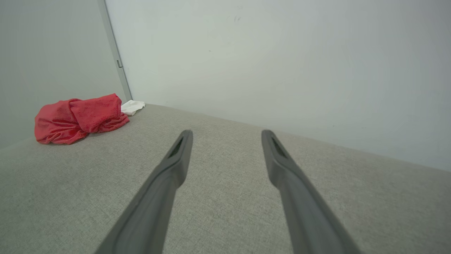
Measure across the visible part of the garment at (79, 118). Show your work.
Real size ~ 8.6 cm
Endpoints: (73, 99), (85, 137)
Apparent size = sqrt((85 - 73)**2 + (137 - 99)**2) = 40 px
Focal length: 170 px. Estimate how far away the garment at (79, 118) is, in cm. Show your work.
Depth = focal length * real size / apparent size = 170 * 8.6 / 40 = 36.5 cm
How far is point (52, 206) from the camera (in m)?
0.22
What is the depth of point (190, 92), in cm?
71.6
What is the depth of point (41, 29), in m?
0.59
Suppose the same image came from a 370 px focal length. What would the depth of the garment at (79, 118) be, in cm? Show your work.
Depth = focal length * real size / apparent size = 370 * 8.6 / 40 = 79.5 cm
